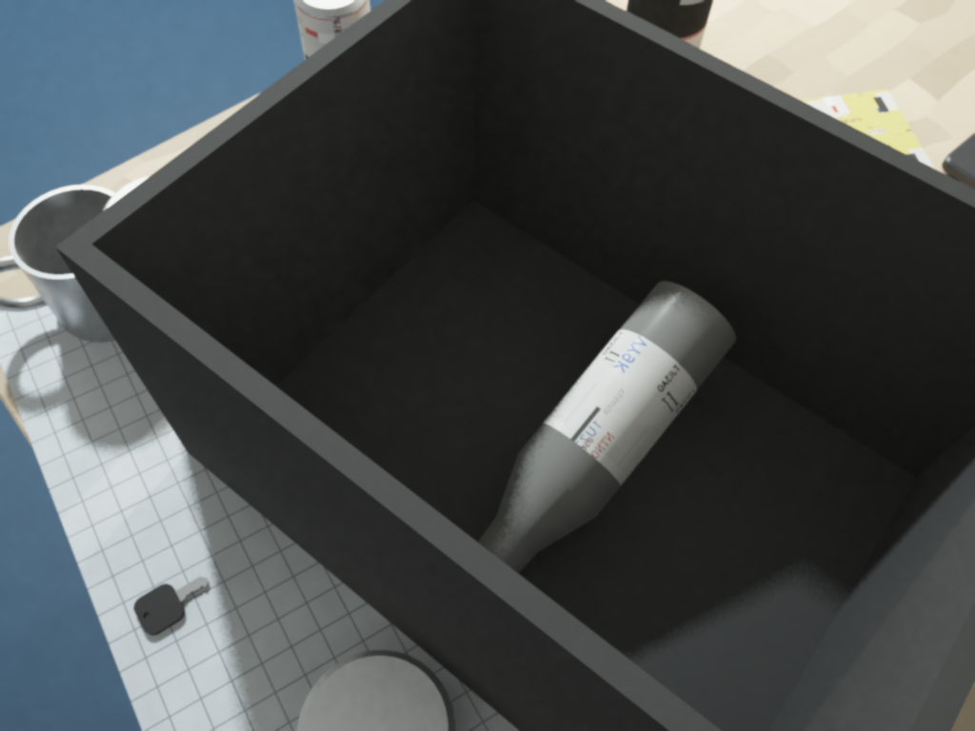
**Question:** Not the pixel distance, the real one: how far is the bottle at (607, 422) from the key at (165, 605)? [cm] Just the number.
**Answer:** 28.7

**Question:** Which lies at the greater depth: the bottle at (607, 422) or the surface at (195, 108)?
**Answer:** surface at (195, 108)

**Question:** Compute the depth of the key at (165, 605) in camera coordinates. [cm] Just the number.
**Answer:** 52.7

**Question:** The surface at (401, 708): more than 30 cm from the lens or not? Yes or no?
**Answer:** yes

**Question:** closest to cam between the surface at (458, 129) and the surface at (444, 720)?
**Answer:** surface at (444, 720)

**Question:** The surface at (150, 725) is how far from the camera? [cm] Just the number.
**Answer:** 49.7

